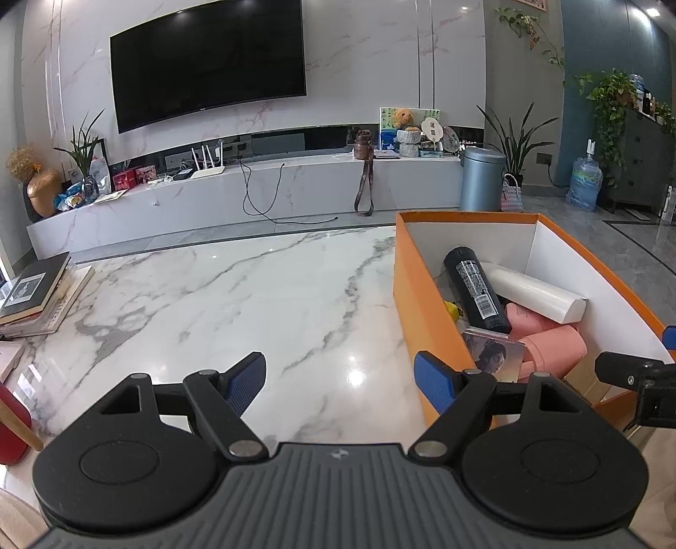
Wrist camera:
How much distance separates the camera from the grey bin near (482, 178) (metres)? 1.504
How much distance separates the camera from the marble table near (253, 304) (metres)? 0.414
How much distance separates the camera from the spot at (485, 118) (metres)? 1.739
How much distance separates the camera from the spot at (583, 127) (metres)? 1.723
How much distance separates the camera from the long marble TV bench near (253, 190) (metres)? 1.623
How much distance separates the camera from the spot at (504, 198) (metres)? 1.649
